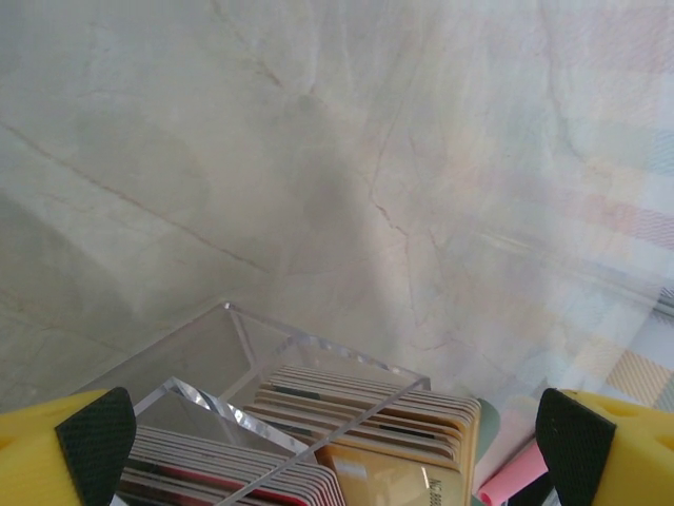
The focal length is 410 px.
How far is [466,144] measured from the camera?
18.3 centimetres

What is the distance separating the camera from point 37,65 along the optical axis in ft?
0.262

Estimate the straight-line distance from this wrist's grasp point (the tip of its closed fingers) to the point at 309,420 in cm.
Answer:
3.0

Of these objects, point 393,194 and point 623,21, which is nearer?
point 393,194

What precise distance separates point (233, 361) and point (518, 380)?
33.0cm

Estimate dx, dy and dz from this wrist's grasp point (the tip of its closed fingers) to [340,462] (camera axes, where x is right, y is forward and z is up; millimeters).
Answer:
(2, 22, -23)

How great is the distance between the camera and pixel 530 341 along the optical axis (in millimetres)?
358

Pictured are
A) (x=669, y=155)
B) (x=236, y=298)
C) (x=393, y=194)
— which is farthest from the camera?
(x=669, y=155)

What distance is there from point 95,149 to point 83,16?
26 mm

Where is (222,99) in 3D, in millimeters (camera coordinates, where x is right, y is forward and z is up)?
(-28, 106, 40)

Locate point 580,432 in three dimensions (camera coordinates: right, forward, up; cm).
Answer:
(4.7, 7.7, -3.4)

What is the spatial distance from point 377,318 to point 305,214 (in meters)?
0.074

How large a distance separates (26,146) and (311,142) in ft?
0.239

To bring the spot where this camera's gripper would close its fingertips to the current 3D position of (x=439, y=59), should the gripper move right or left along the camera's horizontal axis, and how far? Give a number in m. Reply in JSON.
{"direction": "right", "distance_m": 0.039}

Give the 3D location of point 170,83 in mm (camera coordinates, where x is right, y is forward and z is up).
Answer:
(-38, 96, 40)

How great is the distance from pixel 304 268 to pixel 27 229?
0.271 feet

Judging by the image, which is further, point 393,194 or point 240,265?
point 393,194

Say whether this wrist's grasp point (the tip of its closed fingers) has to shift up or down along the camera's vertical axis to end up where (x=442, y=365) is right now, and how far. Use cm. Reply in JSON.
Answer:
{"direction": "down", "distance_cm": 3.4}

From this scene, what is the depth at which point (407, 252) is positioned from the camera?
0.186 metres

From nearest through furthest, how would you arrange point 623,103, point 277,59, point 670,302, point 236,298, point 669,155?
point 277,59 → point 236,298 → point 623,103 → point 669,155 → point 670,302

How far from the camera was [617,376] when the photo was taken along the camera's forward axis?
2.681ft

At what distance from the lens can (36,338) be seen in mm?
99

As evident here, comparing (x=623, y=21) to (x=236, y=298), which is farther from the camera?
(x=623, y=21)

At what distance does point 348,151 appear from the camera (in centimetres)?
14.0

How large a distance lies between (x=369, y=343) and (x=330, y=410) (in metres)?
0.075

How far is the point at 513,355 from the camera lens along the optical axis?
345 mm

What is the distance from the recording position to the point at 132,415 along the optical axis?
0.093m
